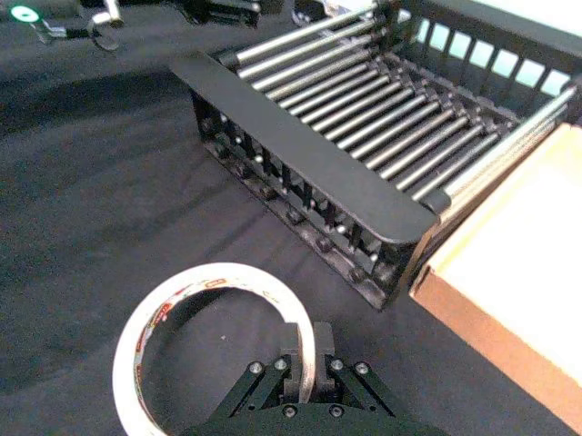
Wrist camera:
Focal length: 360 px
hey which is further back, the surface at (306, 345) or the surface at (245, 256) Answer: the surface at (245, 256)
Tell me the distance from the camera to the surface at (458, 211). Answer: around 220 mm
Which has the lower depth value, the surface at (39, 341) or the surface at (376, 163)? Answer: the surface at (39, 341)
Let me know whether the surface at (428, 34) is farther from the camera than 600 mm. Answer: no
